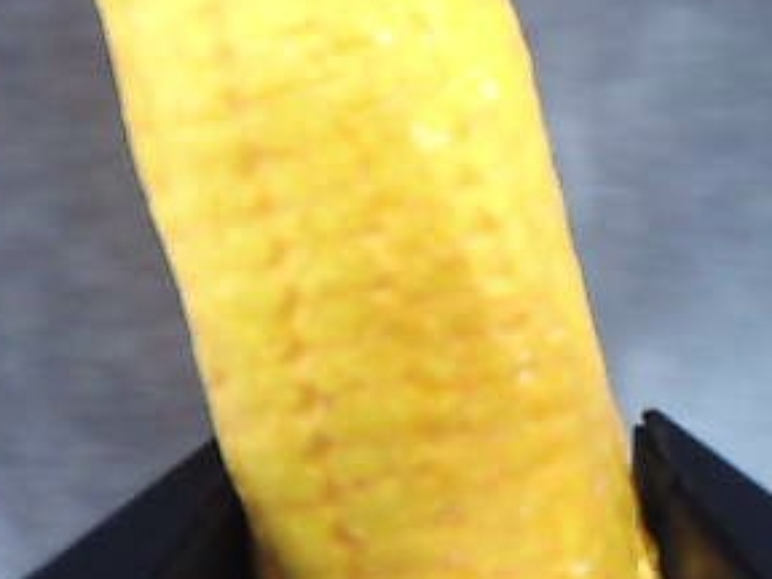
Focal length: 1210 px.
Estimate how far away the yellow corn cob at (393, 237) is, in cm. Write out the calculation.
Physical size ≈ 3.8 cm
Endpoints: (180, 289), (560, 198)
Size in the image = √((560 − 180)² + (289 − 198)²) = 391 px
Depth = focal length × physical size ÷ size in the image = 1210 × 3.8 ÷ 391 = 11.8 cm
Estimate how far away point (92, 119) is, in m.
0.148
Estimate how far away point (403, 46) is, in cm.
11.0
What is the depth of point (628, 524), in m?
0.120
